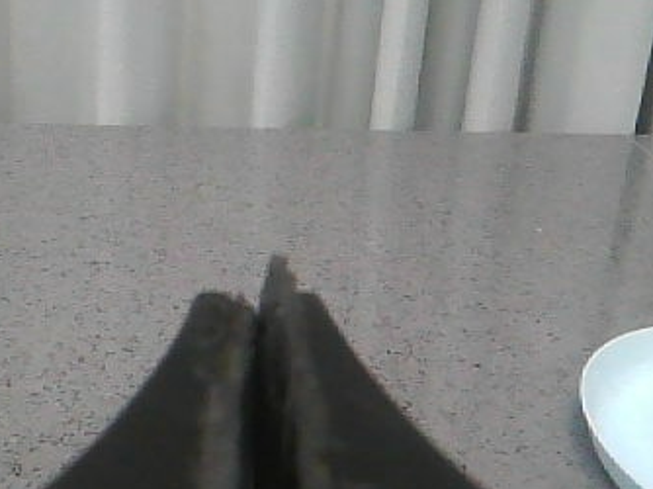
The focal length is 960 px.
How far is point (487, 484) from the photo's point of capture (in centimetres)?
42.2

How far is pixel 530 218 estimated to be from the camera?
682 mm

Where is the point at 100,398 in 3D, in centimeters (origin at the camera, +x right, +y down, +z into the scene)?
(-10.6, 7.1, 45.2)

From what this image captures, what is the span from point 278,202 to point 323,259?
0.286ft

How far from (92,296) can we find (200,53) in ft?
1.072

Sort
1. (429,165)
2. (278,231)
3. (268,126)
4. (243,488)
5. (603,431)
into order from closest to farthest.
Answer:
(243,488) < (603,431) < (278,231) < (429,165) < (268,126)

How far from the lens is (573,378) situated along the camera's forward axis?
50.4cm

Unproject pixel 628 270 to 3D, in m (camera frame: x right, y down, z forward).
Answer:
(0.188, 0.015, 0.621)

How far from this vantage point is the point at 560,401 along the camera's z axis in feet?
1.585

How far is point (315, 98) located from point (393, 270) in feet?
0.913

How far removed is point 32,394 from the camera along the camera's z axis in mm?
449

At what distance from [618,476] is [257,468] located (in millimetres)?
339

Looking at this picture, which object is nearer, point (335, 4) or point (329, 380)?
point (329, 380)

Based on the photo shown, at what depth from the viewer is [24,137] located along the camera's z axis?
29.53 inches

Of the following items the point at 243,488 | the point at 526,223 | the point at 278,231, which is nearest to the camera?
the point at 243,488

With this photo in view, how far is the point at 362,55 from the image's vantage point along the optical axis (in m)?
0.820

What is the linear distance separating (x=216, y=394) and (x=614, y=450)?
382 mm

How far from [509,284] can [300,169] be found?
0.208m

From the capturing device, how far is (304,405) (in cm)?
9.2

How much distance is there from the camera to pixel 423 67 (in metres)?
0.835

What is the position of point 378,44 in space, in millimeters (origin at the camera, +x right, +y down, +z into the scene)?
(45, -172, 815)

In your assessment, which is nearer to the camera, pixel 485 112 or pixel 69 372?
pixel 69 372

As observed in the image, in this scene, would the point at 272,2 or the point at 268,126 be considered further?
the point at 268,126
